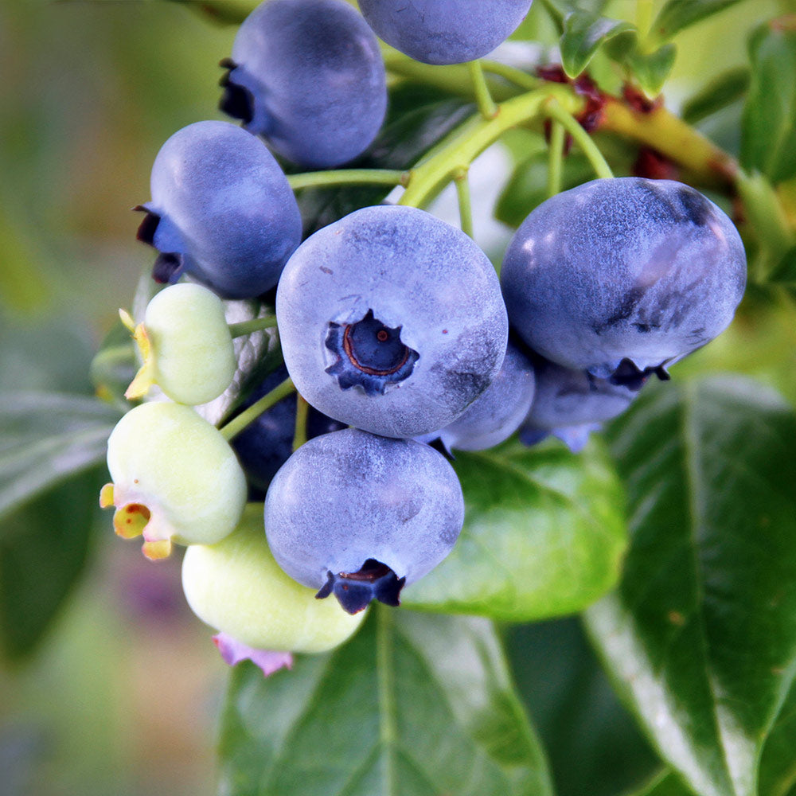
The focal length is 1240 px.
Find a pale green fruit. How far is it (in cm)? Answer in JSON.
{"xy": [260, 595], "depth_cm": 8.3}
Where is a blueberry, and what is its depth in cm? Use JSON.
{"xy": [622, 275], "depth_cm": 7.9}
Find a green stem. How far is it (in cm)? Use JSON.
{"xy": [478, 141], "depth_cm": 8.8}
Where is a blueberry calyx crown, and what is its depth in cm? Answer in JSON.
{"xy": [368, 355], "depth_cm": 7.4}
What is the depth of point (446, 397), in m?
0.075
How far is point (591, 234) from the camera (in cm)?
8.0
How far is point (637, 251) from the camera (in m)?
0.079
